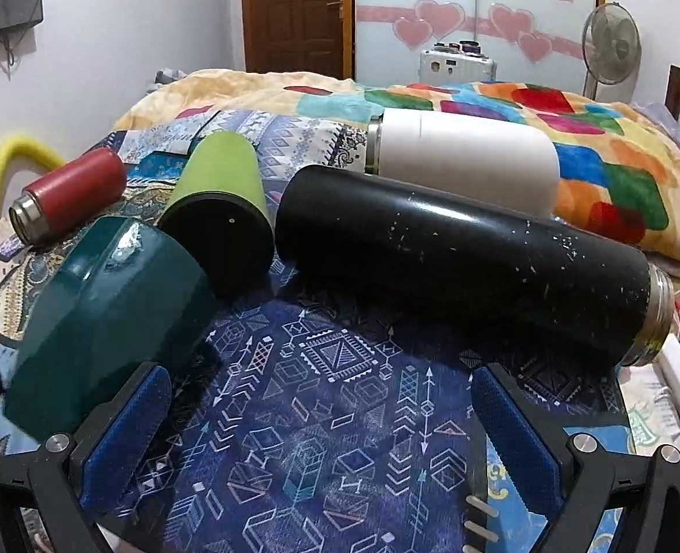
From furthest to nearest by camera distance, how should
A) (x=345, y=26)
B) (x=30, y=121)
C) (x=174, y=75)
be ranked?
(x=345, y=26) → (x=174, y=75) → (x=30, y=121)

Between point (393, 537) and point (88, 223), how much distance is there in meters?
0.343

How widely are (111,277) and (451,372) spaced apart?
14.6 centimetres

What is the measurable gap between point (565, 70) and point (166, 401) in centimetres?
235.6

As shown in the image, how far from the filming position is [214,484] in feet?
0.350

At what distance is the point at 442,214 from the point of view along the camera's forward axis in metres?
0.152

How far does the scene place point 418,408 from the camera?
0.142 m

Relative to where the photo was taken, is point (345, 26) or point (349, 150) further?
point (345, 26)

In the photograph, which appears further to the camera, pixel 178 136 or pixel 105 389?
pixel 178 136

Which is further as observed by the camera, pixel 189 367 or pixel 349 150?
pixel 349 150

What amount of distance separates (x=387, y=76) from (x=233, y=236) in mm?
2057

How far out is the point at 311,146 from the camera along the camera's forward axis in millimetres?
506

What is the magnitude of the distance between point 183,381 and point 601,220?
25.97 inches

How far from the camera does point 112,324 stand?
0.098 m

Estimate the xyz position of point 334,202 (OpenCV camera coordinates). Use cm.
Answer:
(-0.2, -3.5, 16.8)

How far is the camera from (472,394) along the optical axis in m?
0.112

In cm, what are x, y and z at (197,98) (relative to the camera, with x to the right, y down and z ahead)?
(-32.4, -41.0, 70.5)

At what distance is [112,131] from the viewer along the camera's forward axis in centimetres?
64.9

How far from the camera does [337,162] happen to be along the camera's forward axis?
51.1 cm

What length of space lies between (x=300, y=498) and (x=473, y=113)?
761 mm

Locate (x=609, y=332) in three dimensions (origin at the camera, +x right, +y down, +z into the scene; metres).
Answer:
(0.118, 0.025, 0.122)

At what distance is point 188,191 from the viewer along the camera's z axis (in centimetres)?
16.5

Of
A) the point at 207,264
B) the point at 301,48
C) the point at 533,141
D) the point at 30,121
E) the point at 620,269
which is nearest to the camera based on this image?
the point at 620,269
